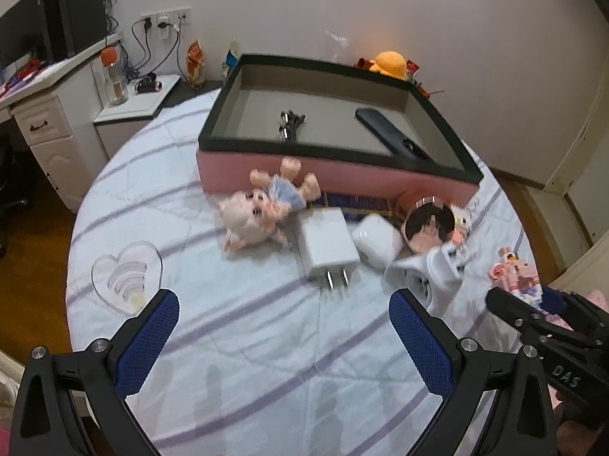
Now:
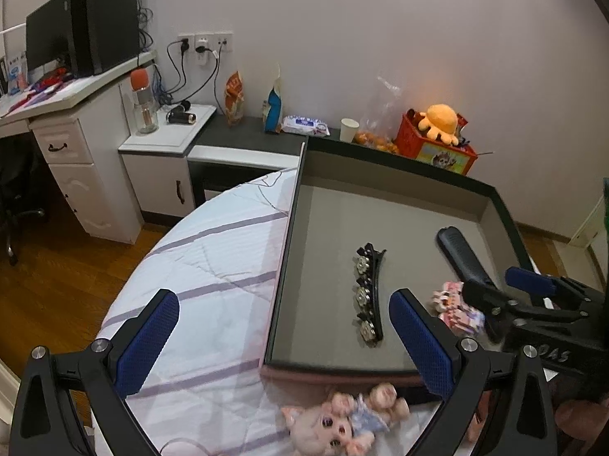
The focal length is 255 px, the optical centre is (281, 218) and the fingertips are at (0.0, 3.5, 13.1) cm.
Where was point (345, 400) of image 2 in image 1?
[260, 173]
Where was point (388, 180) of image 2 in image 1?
[313, 80]
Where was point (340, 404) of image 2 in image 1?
[256, 175]
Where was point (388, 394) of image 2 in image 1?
[292, 160]
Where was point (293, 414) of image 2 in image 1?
[226, 204]
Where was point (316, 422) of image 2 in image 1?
[241, 197]
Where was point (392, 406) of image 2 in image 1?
[300, 174]
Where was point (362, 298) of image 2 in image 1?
[283, 138]
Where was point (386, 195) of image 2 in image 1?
[315, 93]
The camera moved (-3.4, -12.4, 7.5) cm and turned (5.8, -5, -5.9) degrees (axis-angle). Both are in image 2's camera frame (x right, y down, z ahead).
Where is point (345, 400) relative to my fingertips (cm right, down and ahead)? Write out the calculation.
Match in image 1: (260, 173)
Lens distortion: too large to triangulate
Depth by eye ≈ 12.0 cm
Right of the camera ≈ 3.8 cm
Down from the camera ≈ 10.9 cm
From the fingertips = (right, down, depth) − fingertips = (3.8, 10.9, 12.0) − (0.0, 3.5, 13.1) = (3.8, 7.4, -1.1) cm
Between the fingers? no
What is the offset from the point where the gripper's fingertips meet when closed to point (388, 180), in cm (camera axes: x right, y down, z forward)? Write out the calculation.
Match in image 1: (313, 80)
Lens distortion: too large to triangulate
Depth by eye ≈ 28.8 cm
Right of the camera ≈ 13.0 cm
Down from the camera ≈ -4.6 cm
From the fingertips = (right, down, depth) − fingertips = (13.0, -4.6, 28.8) − (0.0, 3.5, 13.1) = (13.0, -8.1, 15.7) cm
Between the fingers? no
